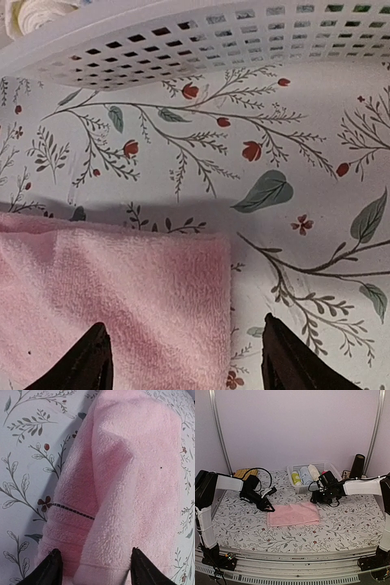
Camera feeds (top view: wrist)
Would the hand remain short of the towel near [110, 301] following a 2.1 cm forward move along its axis?
yep
In the left-right direction, how far is the towel near [110, 301] from the fingers? Use centimeters.
left: 4.3 cm
